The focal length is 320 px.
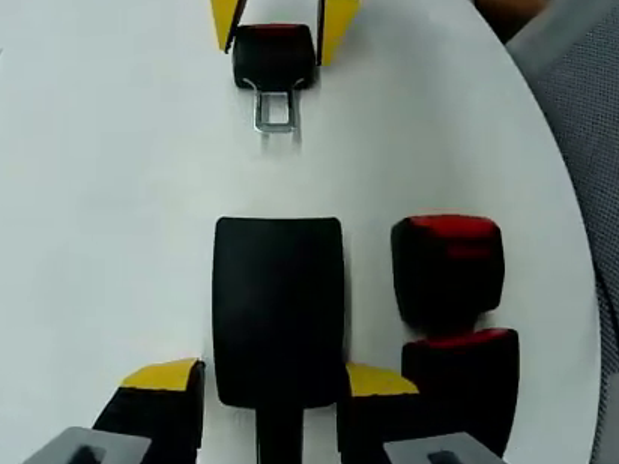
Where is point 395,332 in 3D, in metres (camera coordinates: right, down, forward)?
(0.044, 0.050, 0.148)

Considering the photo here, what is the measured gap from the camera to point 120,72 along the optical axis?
7.29 inches

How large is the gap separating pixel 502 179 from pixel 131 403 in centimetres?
23.0

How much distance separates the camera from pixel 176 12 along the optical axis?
213mm

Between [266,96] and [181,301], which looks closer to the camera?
[181,301]

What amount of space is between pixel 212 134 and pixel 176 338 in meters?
0.116

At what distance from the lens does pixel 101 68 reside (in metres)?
0.186

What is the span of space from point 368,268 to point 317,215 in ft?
0.123

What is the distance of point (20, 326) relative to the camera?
0.399ft

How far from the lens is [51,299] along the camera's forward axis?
13.1 cm

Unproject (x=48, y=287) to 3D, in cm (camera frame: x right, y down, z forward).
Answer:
(-14.4, 3.5, 13.3)

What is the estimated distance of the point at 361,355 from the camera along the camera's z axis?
14.3 centimetres

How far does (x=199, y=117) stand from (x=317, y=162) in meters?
0.078

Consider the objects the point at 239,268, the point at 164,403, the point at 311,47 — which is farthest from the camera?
the point at 311,47

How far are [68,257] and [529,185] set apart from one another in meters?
0.301

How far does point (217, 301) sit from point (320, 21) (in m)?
0.170

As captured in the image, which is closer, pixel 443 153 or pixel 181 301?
pixel 181 301

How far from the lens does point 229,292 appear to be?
0.116m

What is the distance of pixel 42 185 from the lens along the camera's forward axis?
151 millimetres

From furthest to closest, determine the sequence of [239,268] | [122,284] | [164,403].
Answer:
[122,284] > [239,268] > [164,403]

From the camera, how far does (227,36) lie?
167 millimetres

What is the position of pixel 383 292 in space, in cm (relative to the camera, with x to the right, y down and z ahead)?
(3.8, 3.0, 15.4)

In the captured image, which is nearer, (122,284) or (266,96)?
(122,284)
